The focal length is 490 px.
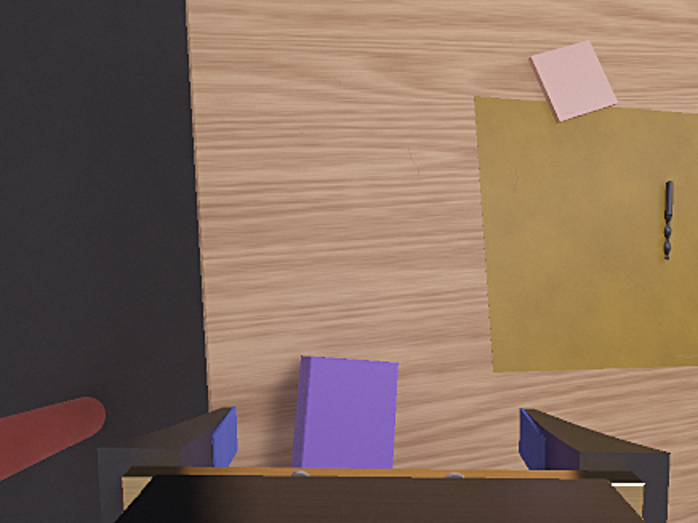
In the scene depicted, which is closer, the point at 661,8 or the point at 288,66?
the point at 288,66

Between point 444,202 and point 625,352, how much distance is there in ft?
0.58

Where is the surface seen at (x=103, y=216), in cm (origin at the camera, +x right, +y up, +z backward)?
(-60.6, 11.1, -121.7)

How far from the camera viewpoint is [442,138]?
14.63 inches

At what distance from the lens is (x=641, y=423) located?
358 millimetres

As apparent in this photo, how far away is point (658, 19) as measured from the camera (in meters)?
0.43

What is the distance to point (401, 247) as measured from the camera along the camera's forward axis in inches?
13.79

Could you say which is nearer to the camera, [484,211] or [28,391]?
[484,211]

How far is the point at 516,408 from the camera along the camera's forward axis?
1.128ft

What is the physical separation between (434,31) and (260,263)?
0.23 metres

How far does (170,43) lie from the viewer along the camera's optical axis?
52.22 inches

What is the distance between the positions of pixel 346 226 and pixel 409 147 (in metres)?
0.08

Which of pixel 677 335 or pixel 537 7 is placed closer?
pixel 677 335

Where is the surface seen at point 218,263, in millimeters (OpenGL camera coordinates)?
(-86, -1, -326)

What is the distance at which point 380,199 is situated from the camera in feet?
1.16

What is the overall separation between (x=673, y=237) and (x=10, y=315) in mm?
1293

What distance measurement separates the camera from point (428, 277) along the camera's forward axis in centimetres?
35.0
